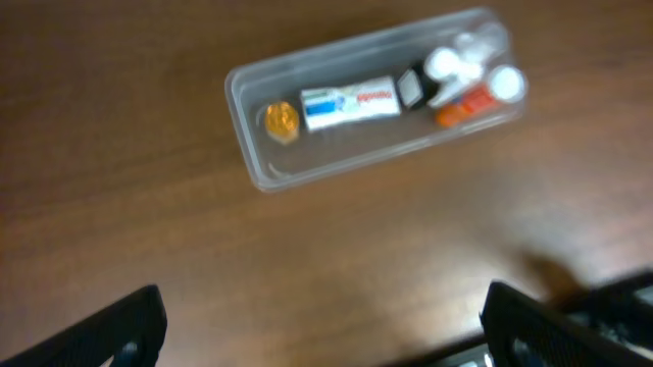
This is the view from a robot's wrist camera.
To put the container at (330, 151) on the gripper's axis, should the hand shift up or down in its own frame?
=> down
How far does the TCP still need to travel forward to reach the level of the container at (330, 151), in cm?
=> 35.4 cm
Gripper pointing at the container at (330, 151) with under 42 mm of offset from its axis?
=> nope
